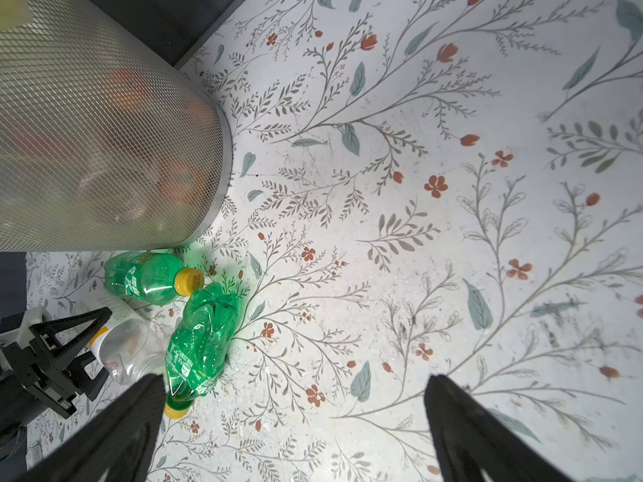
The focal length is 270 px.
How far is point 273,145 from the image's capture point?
0.30 m

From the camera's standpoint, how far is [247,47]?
0.34 meters

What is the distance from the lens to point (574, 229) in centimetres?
19.3

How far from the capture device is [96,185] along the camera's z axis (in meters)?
0.21

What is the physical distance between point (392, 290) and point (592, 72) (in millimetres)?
191

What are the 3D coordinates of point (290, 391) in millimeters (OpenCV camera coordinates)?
(-33, 142, 272)

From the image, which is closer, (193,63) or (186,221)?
(186,221)

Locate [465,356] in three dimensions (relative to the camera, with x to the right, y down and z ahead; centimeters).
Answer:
(10.5, 8.0, 21.3)

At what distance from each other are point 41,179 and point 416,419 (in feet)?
1.09

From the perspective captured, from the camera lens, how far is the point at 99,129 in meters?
0.20

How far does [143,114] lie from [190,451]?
0.36m

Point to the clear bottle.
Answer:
[127,346]

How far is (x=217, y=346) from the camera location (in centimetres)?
28.0

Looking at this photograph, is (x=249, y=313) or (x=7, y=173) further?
(x=249, y=313)

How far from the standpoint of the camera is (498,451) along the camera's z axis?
69mm

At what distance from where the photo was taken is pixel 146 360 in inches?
13.23

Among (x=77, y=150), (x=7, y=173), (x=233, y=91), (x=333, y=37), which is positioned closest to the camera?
(x=7, y=173)

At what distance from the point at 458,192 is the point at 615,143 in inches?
3.43
